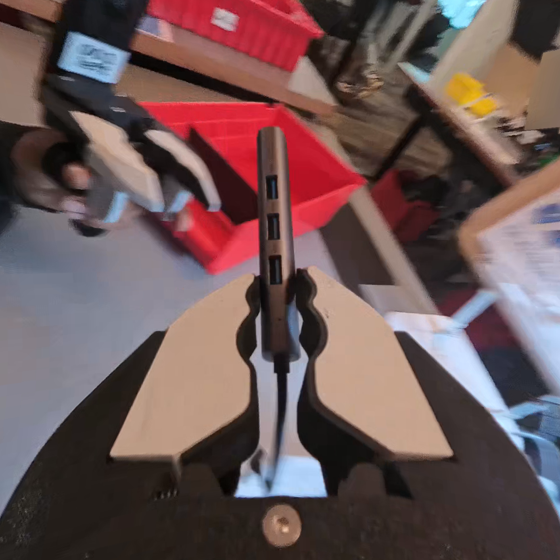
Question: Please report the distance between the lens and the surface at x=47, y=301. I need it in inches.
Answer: 12 in

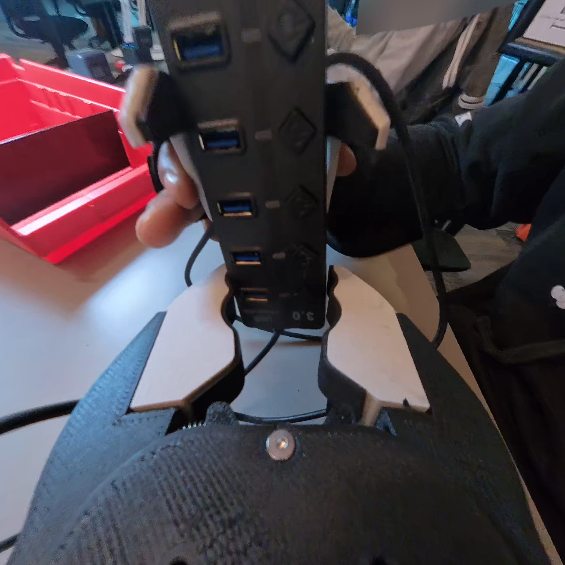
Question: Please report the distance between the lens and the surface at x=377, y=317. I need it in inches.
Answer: 4 in

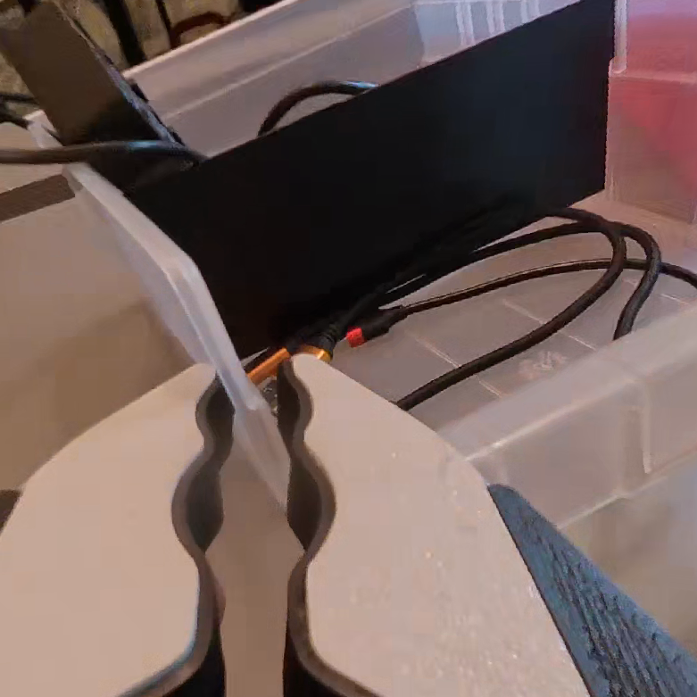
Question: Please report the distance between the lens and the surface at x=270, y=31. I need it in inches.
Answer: 14 in

